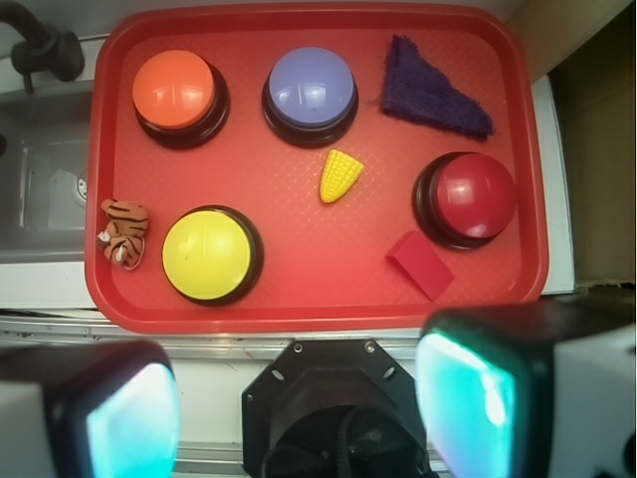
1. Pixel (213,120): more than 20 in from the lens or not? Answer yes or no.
No
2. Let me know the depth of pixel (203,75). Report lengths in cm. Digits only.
29.0
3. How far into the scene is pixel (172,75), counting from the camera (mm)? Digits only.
287
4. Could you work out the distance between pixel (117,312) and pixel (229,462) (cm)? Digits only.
18.2
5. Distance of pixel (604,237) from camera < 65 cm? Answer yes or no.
Yes
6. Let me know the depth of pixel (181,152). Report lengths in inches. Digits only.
12.6
